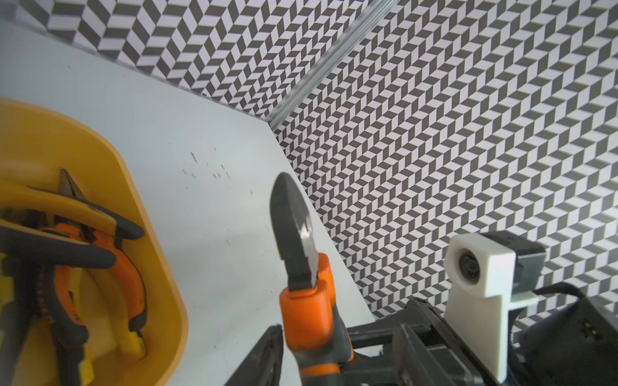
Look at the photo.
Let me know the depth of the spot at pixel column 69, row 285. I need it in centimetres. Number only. 16.4
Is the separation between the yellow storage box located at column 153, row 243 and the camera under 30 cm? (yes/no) Yes.
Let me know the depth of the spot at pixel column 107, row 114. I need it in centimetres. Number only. 32.8
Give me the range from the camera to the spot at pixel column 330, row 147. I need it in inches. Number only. 26.5
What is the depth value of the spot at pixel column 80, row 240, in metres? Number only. 0.181
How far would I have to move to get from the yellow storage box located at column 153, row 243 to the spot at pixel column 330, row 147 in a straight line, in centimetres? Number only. 53.7
